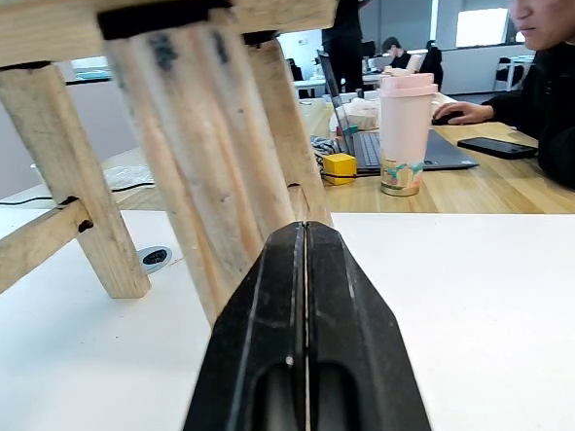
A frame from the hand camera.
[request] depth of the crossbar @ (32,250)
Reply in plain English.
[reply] The distance between the lens and the crossbar @ (32,250) is 7.9 inches.
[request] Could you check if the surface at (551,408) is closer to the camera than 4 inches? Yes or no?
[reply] No.
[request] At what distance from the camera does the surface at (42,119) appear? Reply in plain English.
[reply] Seen from the camera, the surface at (42,119) lies at a depth of 8.4 inches.
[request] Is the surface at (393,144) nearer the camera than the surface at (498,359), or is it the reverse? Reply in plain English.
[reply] Weighing the surface at (393,144) against the surface at (498,359) for camera distance, the nearer is the surface at (498,359).
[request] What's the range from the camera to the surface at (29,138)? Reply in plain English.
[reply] The estimated depth of the surface at (29,138) from the camera is 8.6 inches.
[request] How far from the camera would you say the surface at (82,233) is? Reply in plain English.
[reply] The distance between the lens and the surface at (82,233) is 10.4 inches.
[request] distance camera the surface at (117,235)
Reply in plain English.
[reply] The surface at (117,235) has a depth from the camera of 10.6 inches.
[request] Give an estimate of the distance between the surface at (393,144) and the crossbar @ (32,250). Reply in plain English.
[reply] The direct distance between the surface at (393,144) and the crossbar @ (32,250) works out to 17.0 inches.
